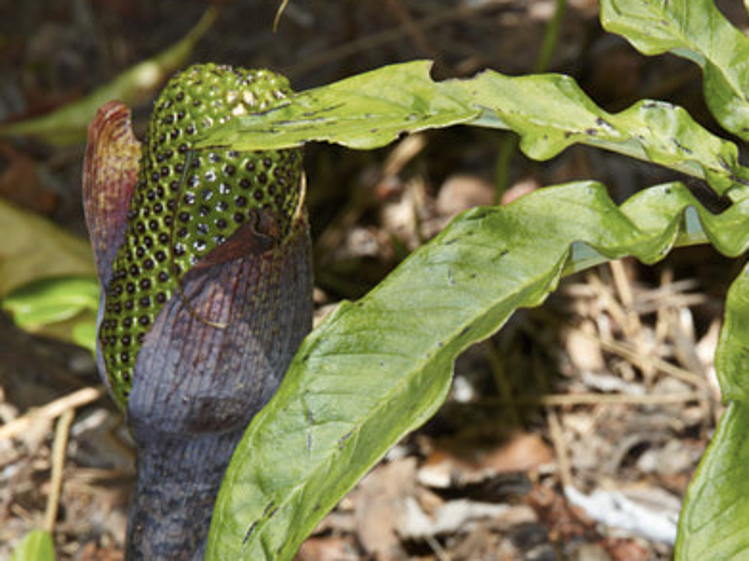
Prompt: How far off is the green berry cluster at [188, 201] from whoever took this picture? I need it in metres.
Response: 0.560 m or so.

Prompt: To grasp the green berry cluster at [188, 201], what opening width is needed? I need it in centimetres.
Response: It's about 4.4 cm across.

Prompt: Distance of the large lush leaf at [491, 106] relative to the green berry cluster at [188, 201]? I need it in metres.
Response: Around 0.090 m, point to point.

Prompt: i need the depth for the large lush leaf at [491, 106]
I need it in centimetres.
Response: About 53.0 cm.

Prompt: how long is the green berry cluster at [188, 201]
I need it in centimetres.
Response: It's 9.6 cm long.

